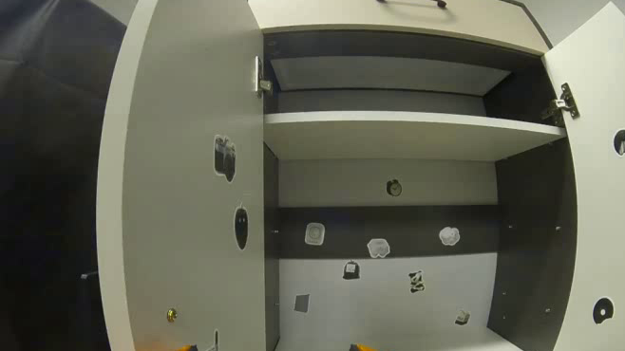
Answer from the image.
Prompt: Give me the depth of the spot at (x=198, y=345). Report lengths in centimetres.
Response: The depth at the spot at (x=198, y=345) is 15 cm.

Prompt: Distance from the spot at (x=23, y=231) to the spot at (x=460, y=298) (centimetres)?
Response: The distance from the spot at (x=460, y=298) to the spot at (x=23, y=231) is 90 cm.

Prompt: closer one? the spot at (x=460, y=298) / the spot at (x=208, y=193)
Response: In this photo, of the spot at (x=460, y=298) and the spot at (x=208, y=193), the one closer to the camera is the spot at (x=208, y=193).

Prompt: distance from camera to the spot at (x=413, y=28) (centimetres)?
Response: The spot at (x=413, y=28) appears at a camera distance of 38 cm.

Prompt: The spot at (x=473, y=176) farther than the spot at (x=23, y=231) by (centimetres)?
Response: The spot at (x=473, y=176) sits deeper in the scene than the spot at (x=23, y=231), by 21 cm.

